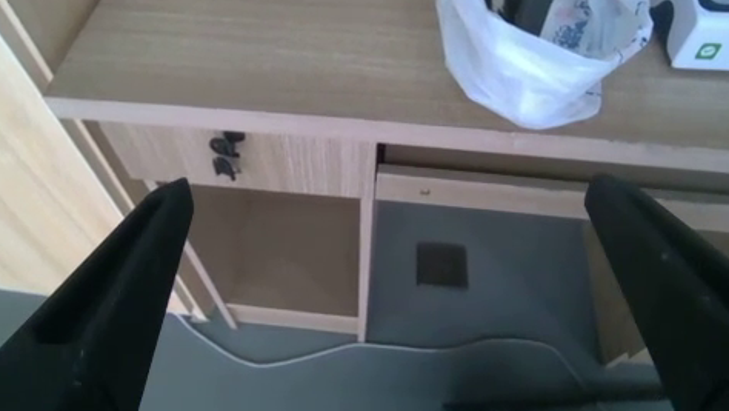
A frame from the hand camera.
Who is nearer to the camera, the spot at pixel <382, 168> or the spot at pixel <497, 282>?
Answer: the spot at pixel <382, 168>
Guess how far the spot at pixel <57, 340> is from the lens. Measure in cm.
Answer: 8.3 cm
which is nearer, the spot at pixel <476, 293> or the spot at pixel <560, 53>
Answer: the spot at pixel <560, 53>
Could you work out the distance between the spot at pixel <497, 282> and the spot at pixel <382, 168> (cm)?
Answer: 71.3 cm
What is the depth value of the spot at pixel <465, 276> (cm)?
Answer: 118.0 cm
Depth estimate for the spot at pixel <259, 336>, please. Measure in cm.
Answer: 108.7 cm
